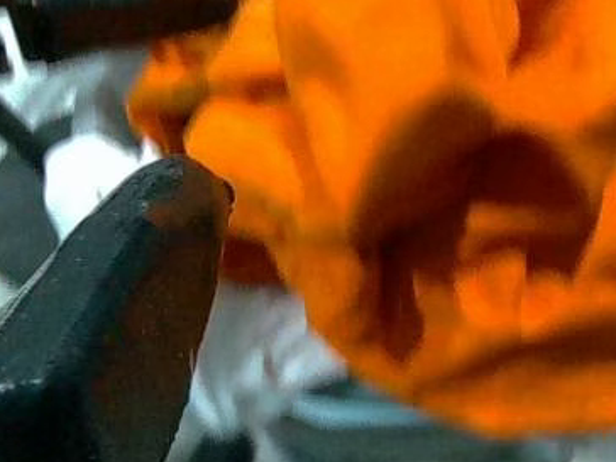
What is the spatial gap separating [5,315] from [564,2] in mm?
208

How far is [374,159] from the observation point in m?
0.158

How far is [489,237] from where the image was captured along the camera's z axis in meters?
0.215

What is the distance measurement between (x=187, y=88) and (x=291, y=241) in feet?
0.352

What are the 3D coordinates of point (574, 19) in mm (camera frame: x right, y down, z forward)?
(90, -71, 216)

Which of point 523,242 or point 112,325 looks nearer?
point 112,325

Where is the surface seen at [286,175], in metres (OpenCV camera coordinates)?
(-0.006, -0.017, 0.218)

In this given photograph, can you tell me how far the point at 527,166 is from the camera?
0.653 feet

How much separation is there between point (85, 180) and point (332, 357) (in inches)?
5.58

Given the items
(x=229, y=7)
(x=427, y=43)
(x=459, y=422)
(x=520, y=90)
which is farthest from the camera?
(x=229, y=7)

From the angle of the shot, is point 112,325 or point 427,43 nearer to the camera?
point 112,325

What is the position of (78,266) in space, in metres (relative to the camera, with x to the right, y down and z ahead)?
(-0.023, 0.004, 0.072)

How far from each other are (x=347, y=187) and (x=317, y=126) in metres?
0.019

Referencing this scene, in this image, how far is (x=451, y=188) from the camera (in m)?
0.209

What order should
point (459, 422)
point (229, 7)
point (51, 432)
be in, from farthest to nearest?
point (229, 7) → point (459, 422) → point (51, 432)

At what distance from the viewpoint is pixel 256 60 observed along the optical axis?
0.217 metres

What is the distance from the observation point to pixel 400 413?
0.915 feet

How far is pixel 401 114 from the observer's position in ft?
0.495

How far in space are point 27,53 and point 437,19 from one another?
146 millimetres

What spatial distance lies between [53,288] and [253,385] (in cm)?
20.4

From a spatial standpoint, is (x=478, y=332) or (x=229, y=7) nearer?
(x=478, y=332)

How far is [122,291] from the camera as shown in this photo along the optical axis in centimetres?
7.0

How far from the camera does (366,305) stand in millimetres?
229
